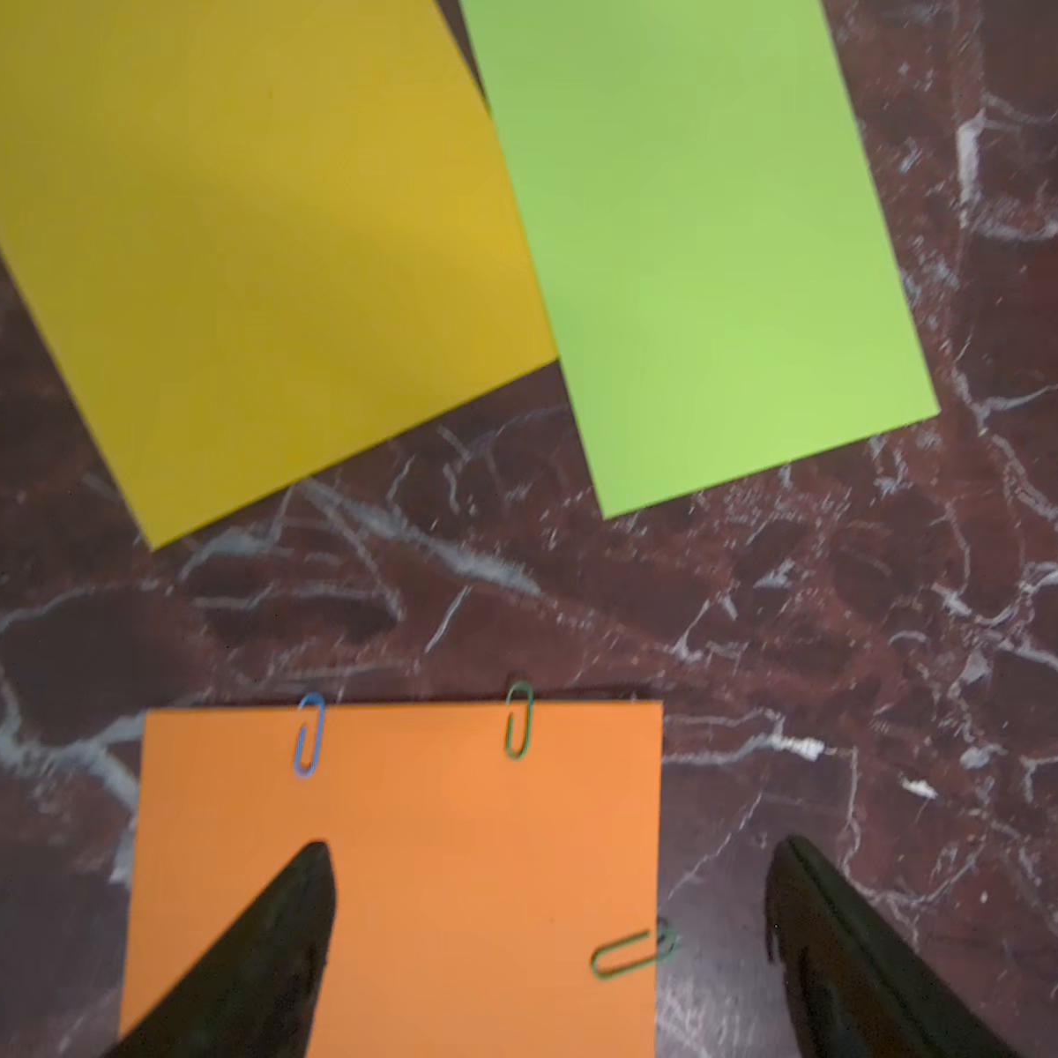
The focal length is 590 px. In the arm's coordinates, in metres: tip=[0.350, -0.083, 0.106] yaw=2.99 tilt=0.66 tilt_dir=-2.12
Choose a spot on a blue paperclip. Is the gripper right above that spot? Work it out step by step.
Blue paperclip: pixel (311, 699)
Spot straight below the gripper: (469, 741)
Offset right in the image ~ -0.046 m
Offset up in the image ~ 0.013 m
Image right, in the arm's axes = (cos(yaw), sin(yaw)) = (cos(2.99), sin(2.99)) = (-0.989, 0.151)
Image up, in the arm's axes = (-sin(yaw), cos(yaw)) = (-0.151, -0.989)
Move = offset right * image right + offset up * image up = -0.046 * (-0.989, 0.151) + 0.013 * (-0.151, -0.989) = (0.044, -0.020) m
Goal = tip + move = (0.350, -0.083) + (0.044, -0.020) = (0.394, -0.103) m
Length of the move = sqrt(0.044**2 + (-0.020)**2) = 0.048 m
Lined up (within 0.02 m)? 0.048 >= 0.02, so no
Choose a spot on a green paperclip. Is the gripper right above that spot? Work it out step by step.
Green paperclip: pixel (664, 931)
Spot straight below the gripper: (469, 741)
Offset right in the image ~ 0.065 m
Offset up in the image ~ -0.060 m
Image right, in the arm's axes = (cos(yaw), sin(yaw)) = (cos(2.99), sin(2.99)) = (-0.989, 0.151)
Image up, in the arm's axes = (-sin(yaw), cos(yaw)) = (-0.151, -0.989)
Move = offset right * image right + offset up * image up = 0.065 * (-0.989, 0.151) + (-0.060) * (-0.151, -0.989) = (-0.055, 0.069) m
Goal = tip + move = (0.350, -0.083) + (-0.055, 0.069) = (0.295, -0.014) m
Length of the move = sqrt((-0.055)**2 + 0.069**2) = 0.088 m
Lined up (within 0.02 m)? 0.088 >= 0.02, so no
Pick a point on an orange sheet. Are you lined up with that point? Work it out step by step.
Orange sheet: pixel (494, 857)
Spot straight below the gripper: (469, 741)
Offset right in the image ~ 0.008 m
Offset up in the image ~ -0.032 m
Image right, in the arm's axes = (cos(yaw), sin(yaw)) = (cos(2.99), sin(2.99)) = (-0.989, 0.151)
Image up, in the arm's axes = (-sin(yaw), cos(yaw)) = (-0.151, -0.989)
Move = offset right * image right + offset up * image up = 0.008 * (-0.989, 0.151) + (-0.032) * (-0.151, -0.989) = (-0.003, 0.033) m
Goal = tip + move = (0.350, -0.083) + (-0.003, 0.033) = (0.347, -0.050) m
Length of the move = sqrt((-0.003)**2 + 0.033**2) = 0.033 m
Lined up (within 0.02 m)? 0.033 >= 0.02, so no
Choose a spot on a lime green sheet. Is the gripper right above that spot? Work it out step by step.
Lime green sheet: pixel (675, 122)
Spot straight below the gripper: (469, 741)
Offset right in the image ~ 0.073 m
Offset up in the image ~ 0.205 m
Image right, in the arm's axes = (cos(yaw), sin(yaw)) = (cos(2.99), sin(2.99)) = (-0.989, 0.151)
Image up, in the arm's axes = (-sin(yaw), cos(yaw)) = (-0.151, -0.989)
Move = offset right * image right + offset up * image up = 0.073 * (-0.989, 0.151) + 0.205 * (-0.151, -0.989) = (-0.103, -0.192) m
Goal = tip + move = (0.350, -0.083) + (-0.103, -0.192) = (0.247, -0.275) m
Length of the move = sqrt((-0.103)**2 + (-0.192)**2) = 0.218 m
Lined up (within 0.02 m)? 0.218 >= 0.02, so no
